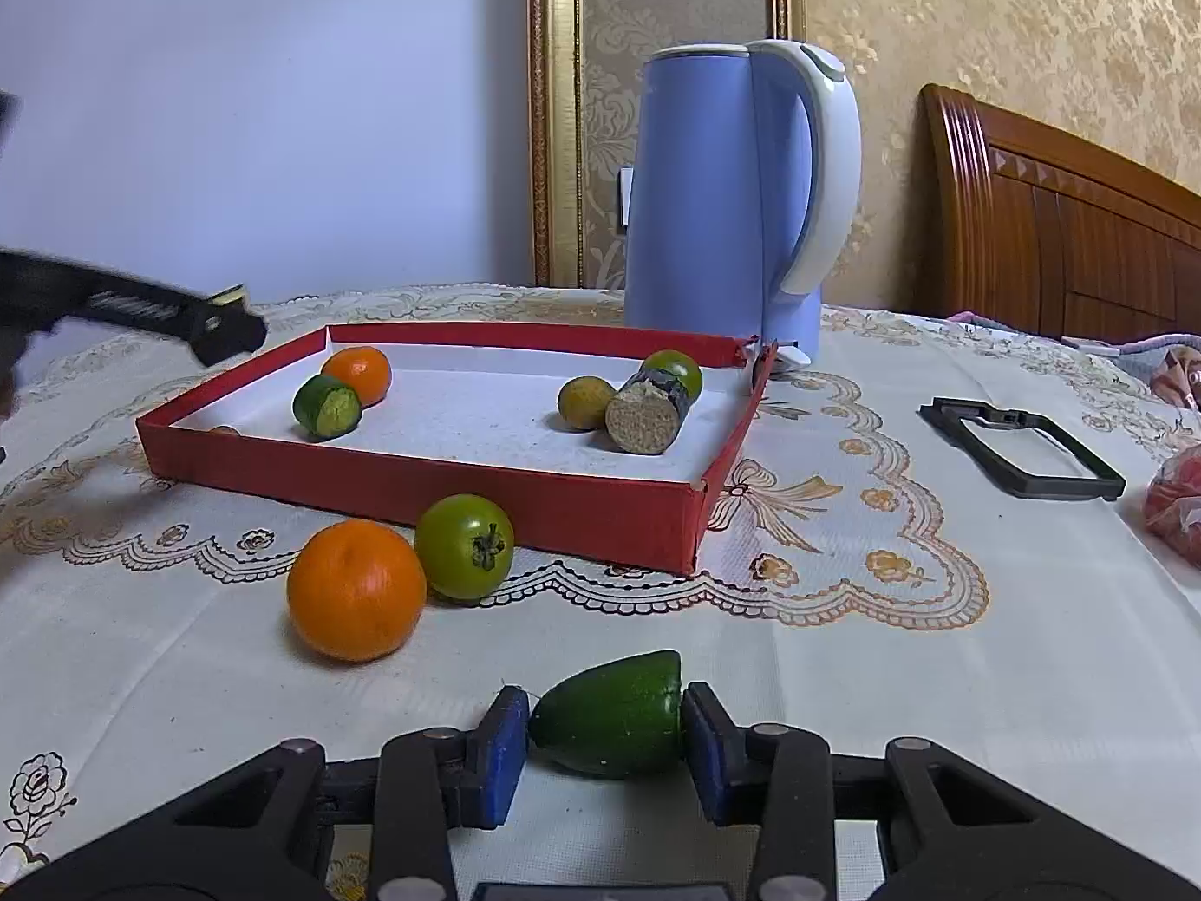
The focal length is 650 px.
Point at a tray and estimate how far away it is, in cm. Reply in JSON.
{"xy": [401, 483], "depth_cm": 24.0}
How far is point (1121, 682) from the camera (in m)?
0.168
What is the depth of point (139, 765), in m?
0.148
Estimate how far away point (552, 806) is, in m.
0.140
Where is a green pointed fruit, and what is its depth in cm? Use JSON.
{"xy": [610, 714], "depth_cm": 12.9}
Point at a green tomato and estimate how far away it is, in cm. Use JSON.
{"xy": [464, 545], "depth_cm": 20.3}
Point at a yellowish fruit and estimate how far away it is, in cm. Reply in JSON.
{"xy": [584, 403], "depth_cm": 31.9}
